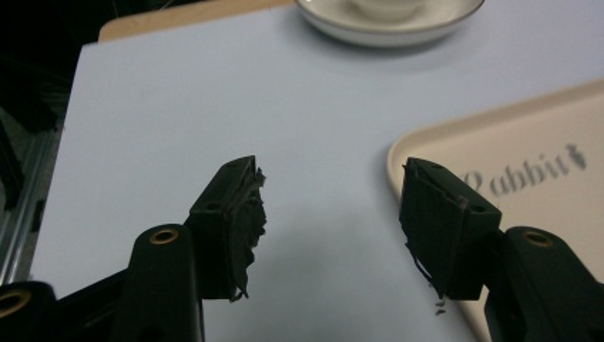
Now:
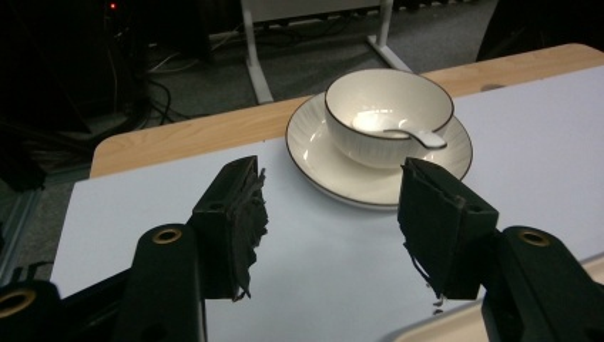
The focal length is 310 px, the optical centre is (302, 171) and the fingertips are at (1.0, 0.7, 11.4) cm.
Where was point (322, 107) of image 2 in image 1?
out of view
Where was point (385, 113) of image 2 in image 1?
out of view
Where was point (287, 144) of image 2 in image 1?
[296, 3]
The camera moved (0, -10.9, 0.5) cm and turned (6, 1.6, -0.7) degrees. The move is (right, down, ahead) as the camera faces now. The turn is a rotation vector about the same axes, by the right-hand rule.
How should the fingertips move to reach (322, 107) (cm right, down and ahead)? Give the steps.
In image 1: out of view, so can't triangulate
Depth ≈ 34.8 cm
Right of the camera = (x − centre x) × depth / focal length = (322 − 302) × 34.8 / 310 = 2.2 cm
Down from the camera = (y − centre y) × depth / focal length = (107 − 171) × 34.8 / 310 = -7.2 cm
Offset = (right, down, depth) − fingertips = (2.2, -7.2, 34.8) − (1.0, 0.7, 11.4) = (1.2, -7.9, 23.4) cm
Between the fingers? no
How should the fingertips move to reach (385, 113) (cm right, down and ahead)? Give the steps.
In image 1: out of view, so can't triangulate
Depth ≈ 32.6 cm
Right of the camera = (x − centre x) × depth / focal length = (385 − 302) × 32.6 / 310 = 8.7 cm
Down from the camera = (y − centre y) × depth / focal length = (113 − 171) × 32.6 / 310 = -6.1 cm
Offset = (right, down, depth) − fingertips = (8.7, -6.1, 32.6) − (1.0, 0.7, 11.4) = (7.7, -6.8, 21.2) cm
Between the fingers? no
